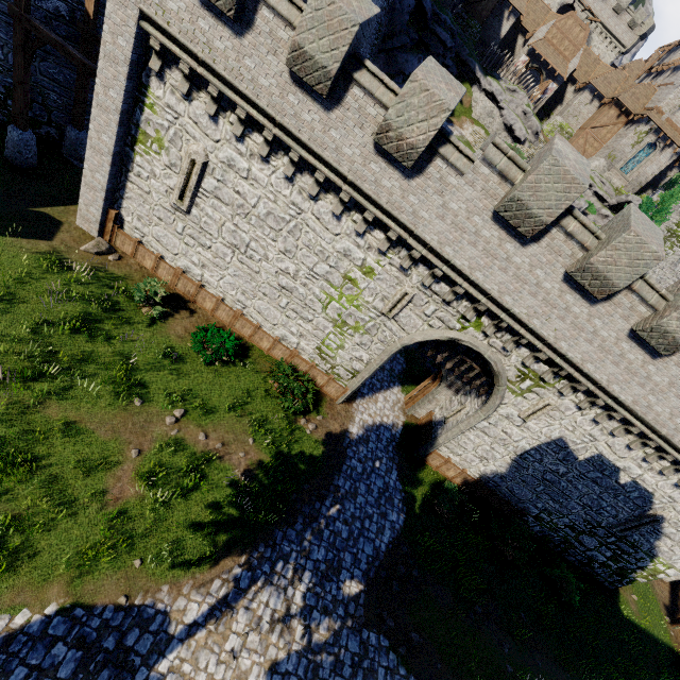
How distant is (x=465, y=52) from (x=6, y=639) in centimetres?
5047

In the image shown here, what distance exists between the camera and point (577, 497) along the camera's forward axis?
16172 millimetres

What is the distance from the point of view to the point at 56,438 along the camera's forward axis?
9281 millimetres

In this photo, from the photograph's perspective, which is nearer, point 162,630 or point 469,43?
point 162,630

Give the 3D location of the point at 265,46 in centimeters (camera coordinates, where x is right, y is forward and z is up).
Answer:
(-205, 931, 805)

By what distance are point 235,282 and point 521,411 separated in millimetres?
13177

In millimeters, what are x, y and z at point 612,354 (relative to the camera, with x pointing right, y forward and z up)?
(9249, 11539, -487)

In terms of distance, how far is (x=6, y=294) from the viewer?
1066cm

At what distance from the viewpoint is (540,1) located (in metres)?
42.2

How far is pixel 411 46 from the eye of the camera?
108 feet

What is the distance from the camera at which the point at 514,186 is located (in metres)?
9.52

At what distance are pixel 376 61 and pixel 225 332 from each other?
31.7m

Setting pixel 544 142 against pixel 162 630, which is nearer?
pixel 162 630

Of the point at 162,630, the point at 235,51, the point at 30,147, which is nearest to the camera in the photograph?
the point at 162,630

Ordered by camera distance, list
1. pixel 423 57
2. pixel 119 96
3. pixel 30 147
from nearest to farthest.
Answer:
pixel 119 96 < pixel 30 147 < pixel 423 57

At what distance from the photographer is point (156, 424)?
11.0 m

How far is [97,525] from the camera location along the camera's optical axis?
28.3 feet

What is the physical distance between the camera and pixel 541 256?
10445mm

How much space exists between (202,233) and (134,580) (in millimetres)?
11321

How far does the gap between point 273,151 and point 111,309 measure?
26.8 feet

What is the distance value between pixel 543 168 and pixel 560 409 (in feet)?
31.2

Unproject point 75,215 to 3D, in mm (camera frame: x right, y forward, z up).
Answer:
(-11108, 14305, 5253)

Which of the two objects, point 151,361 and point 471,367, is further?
point 471,367
